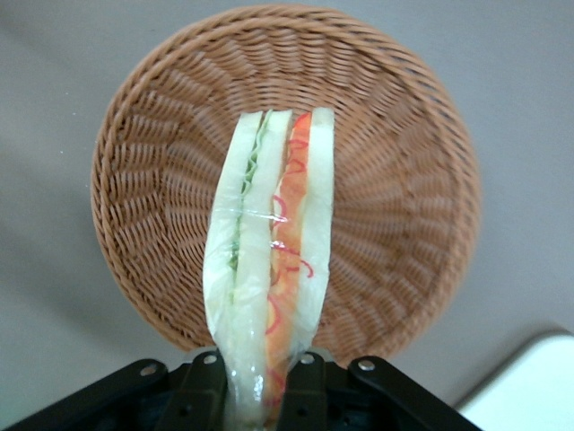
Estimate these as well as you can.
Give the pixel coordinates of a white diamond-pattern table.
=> I can't find the white diamond-pattern table in this picture.
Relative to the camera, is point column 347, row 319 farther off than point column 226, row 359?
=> Yes.
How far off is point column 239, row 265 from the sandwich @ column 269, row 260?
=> The distance is about 1.1 cm.
